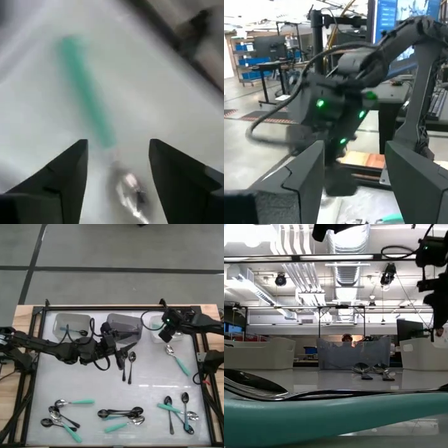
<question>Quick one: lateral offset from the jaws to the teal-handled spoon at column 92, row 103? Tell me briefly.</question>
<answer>23mm left, roughly.</answer>
